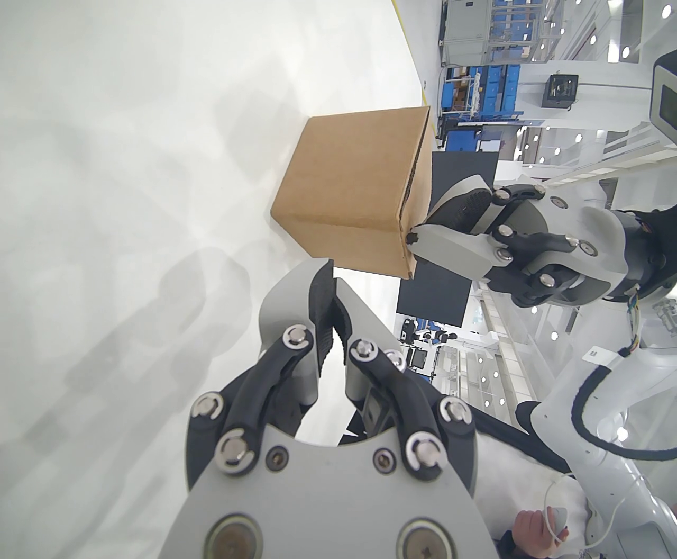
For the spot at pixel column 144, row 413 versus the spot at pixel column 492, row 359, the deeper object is the spot at pixel column 492, row 359.
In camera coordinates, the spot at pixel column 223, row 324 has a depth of 14 centimeters.
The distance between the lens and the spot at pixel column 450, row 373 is 616 centimeters.
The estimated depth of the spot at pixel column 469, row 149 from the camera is 633 centimeters.
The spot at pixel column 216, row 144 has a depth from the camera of 12 centimeters.
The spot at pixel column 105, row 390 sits 9 centimeters from the camera.
